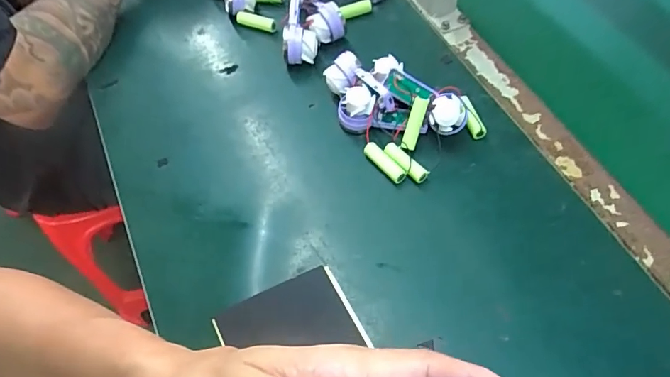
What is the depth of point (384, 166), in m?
0.44
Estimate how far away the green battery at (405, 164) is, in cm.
44.3
